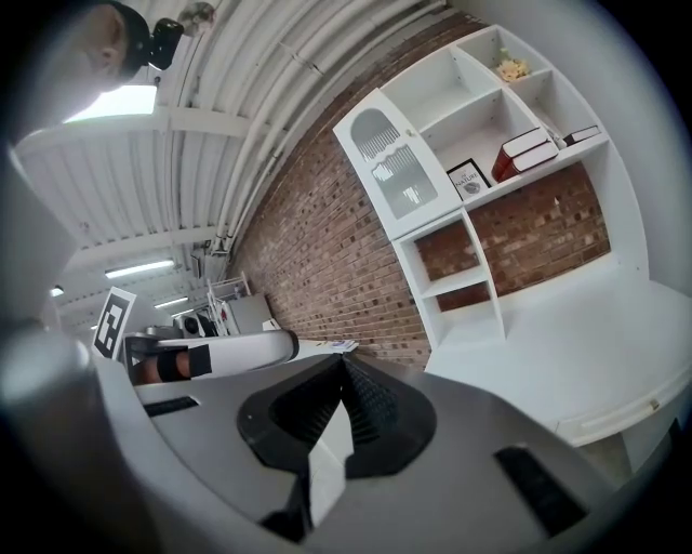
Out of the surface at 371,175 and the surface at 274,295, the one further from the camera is the surface at 274,295.
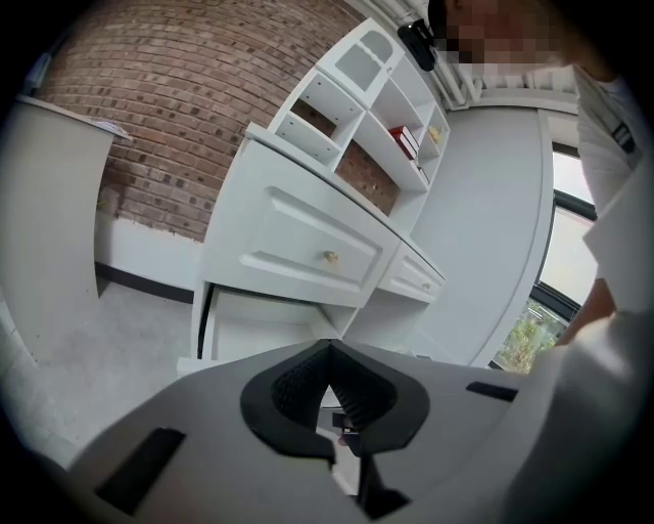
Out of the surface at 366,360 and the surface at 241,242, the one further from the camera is the surface at 241,242.
